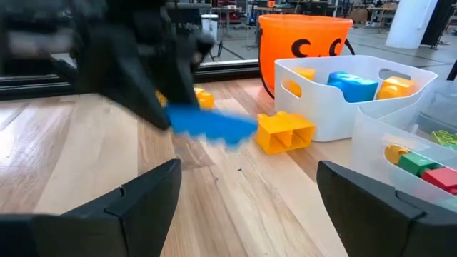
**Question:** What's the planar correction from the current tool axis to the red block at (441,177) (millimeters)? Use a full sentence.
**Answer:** Move the gripper 146 mm to the right and 37 mm down.

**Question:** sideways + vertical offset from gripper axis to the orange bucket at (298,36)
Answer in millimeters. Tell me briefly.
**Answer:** Go 108 mm to the right and 67 mm up.

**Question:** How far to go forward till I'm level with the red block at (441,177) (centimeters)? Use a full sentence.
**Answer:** Counting only the direction the gripper points, the red block at (441,177) is ahead of the jaw tips by 5.2 cm.

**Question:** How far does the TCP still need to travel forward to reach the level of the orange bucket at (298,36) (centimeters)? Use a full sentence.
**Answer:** In the pointing direction, the distance still to close between the jaws and the orange bucket at (298,36) is 33.5 cm.

